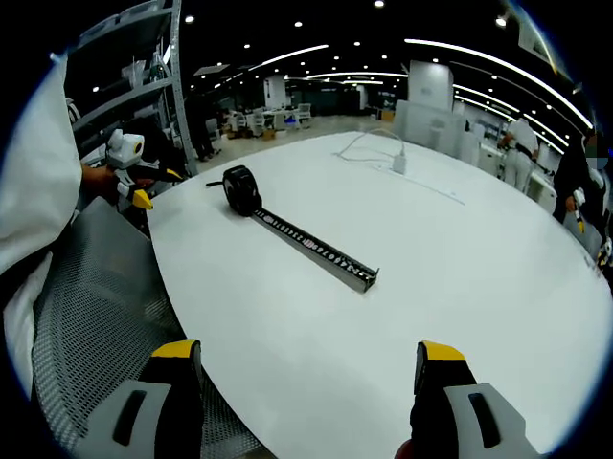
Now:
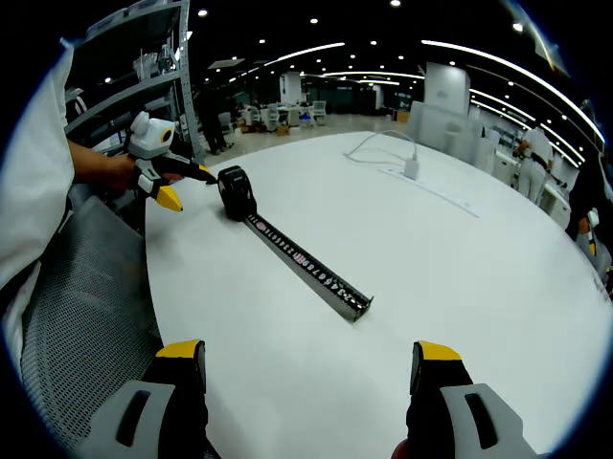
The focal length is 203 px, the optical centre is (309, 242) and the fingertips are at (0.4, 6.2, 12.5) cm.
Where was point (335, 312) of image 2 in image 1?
[346, 285]
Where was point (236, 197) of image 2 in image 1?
[242, 194]
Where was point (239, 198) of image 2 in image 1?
[245, 195]
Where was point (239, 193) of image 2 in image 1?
[246, 190]
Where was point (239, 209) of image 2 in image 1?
[246, 205]
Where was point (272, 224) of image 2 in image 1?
[279, 216]
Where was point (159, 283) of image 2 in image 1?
[173, 275]
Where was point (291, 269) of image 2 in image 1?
[301, 253]
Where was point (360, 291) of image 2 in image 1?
[367, 265]
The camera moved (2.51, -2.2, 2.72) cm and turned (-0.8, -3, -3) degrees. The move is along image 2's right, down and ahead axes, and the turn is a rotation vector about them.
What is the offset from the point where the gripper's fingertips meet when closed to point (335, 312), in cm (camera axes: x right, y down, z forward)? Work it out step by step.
Same point in image 1: (346, 285)
Lens distortion: too large to triangulate
Estimated depth ≈ 19.3 cm
Right of the camera ≈ 2.6 cm
Down from the camera ≈ 6.9 cm
From the fingertips = (right, down, depth) - fingertips = (2.6, 6.9, 19.3) - (0.4, 6.2, 12.5) = (2.2, 0.7, 6.8) cm
Between the fingers? no
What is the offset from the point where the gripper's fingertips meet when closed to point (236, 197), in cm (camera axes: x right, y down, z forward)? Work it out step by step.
Same point in image 1: (242, 194)
Lens distortion: small
Corrected for the turn = (242, 194) rotated by (0.8, 3, 3) degrees = (256, 189)
Shift in x = 256 - 236 = 20 px
Pixels from centre = 256 - 309 = -53 px
Depth = (focal length · move right - pixels from centre · move ahead) / shift = (203 · 2.51 - (-53) · 2.72) / 20 = (509.53 - (-144.16)) / 20 = 653.69 / 20 = 32.7 cm
Right of the camera ≈ -12.6 cm
Down from the camera ≈ -7.8 cm
From the fingertips = (right, down, depth) - fingertips = (-12.6, -7.8, 32.7) - (0.4, 6.2, 12.5) = (-13.0, -14.0, 20.2) cm
Between the fingers? no
